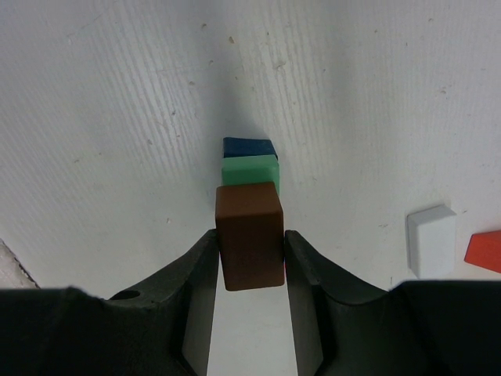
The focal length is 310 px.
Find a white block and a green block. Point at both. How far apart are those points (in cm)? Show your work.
White block: pixel (431, 239), depth ≈ 22.7 cm
Green block: pixel (250, 169), depth ≈ 15.4 cm
Gap in the image plane ≈ 14.1 cm
Depth gap = 22.7 - 15.4 = 7.3 cm
Total distance = sqrt(gap in the image plane^2 + depth gap^2) = sqrt(14.1^2 + 7.3^2) = 15.9 cm
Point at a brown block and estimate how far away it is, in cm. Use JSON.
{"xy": [250, 233], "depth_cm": 13.6}
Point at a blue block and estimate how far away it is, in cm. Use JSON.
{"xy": [247, 146], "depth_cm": 18.3}
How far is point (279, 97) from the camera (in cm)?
18.2
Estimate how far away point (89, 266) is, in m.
0.225
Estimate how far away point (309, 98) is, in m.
0.184
